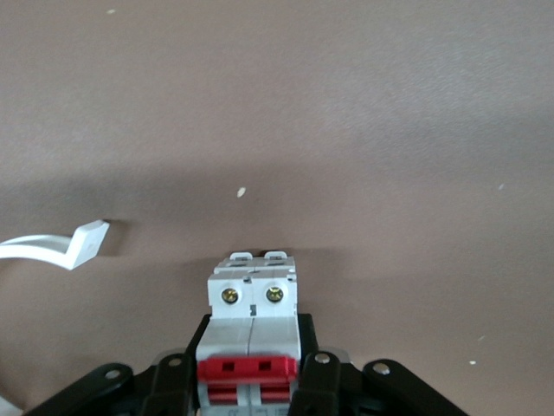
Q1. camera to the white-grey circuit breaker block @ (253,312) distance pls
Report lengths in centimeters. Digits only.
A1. 13.6

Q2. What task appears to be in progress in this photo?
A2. Gripping or moving a circuit breaker.

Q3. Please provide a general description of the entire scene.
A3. A black gripper at the bottom of the view holds a white and grey, two-part circuit breaker with a red section and two visible screws. Behind it is a plain brownish surface with a few small pale specks. A curved white object with a flat, angled end is partly visible at the left edge.

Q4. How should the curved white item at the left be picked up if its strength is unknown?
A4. Gently, with a light grip.

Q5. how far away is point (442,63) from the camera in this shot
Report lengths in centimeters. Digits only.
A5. 15.7

